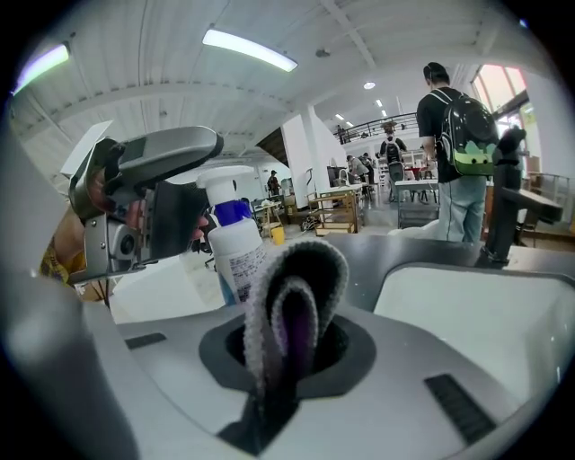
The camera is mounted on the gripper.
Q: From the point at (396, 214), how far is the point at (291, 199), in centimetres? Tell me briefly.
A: Around 248 cm.
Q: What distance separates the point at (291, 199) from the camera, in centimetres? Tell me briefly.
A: 359 cm from the camera.
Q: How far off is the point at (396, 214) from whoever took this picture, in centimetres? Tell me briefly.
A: Roughly 194 cm from the viewpoint.
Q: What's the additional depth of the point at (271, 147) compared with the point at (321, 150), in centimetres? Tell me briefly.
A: 165 cm more distance.
